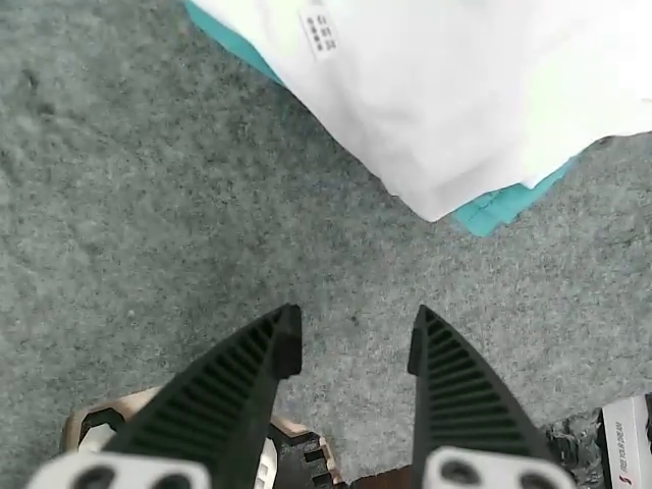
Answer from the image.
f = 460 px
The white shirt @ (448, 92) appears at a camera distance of 5.4 in.
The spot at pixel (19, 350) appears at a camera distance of 9.0 in.
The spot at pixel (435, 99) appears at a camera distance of 5.4 in.
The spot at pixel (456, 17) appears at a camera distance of 5.3 in.
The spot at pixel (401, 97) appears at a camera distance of 5.4 in.
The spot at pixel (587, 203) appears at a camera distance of 9.6 in.
